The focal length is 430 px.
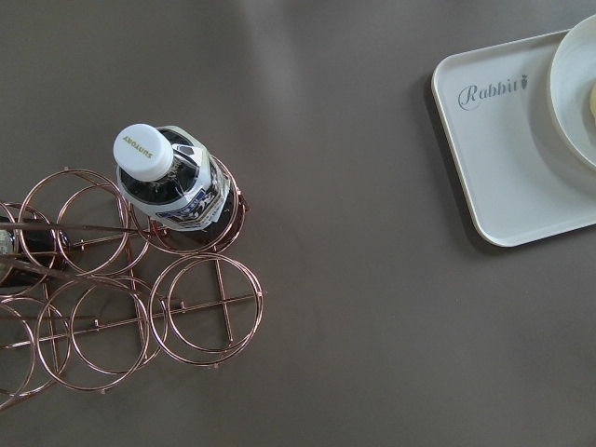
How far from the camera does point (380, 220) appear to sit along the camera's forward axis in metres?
0.468

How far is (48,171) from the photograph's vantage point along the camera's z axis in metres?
0.458

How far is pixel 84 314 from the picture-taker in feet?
1.451

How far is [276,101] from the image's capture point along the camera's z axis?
0.480 m

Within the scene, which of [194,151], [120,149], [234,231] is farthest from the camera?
[234,231]

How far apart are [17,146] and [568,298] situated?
2.011ft

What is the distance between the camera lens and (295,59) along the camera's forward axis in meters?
0.487

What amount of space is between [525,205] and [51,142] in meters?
0.518

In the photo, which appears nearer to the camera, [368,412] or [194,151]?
[194,151]

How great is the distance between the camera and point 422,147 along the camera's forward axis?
1.575 ft

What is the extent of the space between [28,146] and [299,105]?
294 mm

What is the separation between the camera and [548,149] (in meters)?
0.484

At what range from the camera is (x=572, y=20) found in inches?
20.04

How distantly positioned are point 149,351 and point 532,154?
0.463 m

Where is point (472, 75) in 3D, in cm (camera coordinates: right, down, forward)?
(19.8, -17.1, 49.2)

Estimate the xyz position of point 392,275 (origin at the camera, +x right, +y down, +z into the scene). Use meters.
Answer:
(0.100, 0.052, 0.461)

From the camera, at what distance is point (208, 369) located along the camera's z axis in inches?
17.31

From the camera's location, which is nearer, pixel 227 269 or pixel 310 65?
pixel 227 269

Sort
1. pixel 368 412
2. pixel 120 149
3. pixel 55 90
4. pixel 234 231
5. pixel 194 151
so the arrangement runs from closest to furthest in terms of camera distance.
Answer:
pixel 120 149 → pixel 194 151 → pixel 234 231 → pixel 368 412 → pixel 55 90

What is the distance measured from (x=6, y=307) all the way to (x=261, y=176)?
0.950 ft

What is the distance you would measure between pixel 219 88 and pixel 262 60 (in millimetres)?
58

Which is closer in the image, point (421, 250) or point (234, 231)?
point (234, 231)

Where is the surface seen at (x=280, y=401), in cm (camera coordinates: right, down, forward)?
(-1.8, 17.8, 43.9)
